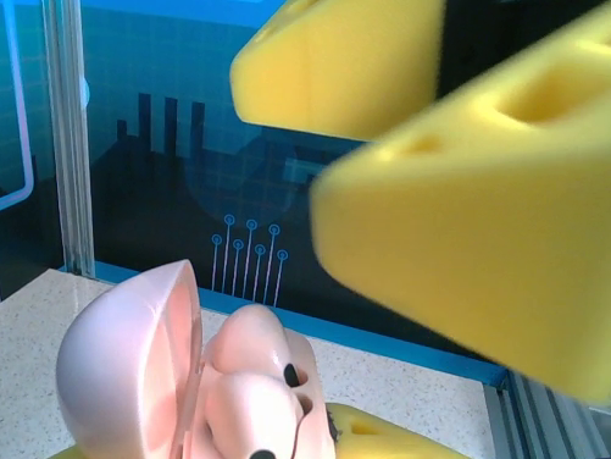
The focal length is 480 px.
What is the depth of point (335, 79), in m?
0.124
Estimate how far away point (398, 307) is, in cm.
6.1
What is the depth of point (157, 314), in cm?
6.4
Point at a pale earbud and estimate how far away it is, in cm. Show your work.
Pixel: (251, 410)
Edges: (206, 415), (295, 437)
Size in pixels = sqrt((295 - 206)^2 + (437 - 415)^2) = 92 px
Actual size ≈ 1.2 cm
Depth = focal length * actual size / size in pixels = 480 * 1.2 / 92 = 6.3 cm
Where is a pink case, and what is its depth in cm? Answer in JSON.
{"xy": [133, 374], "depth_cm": 5.6}
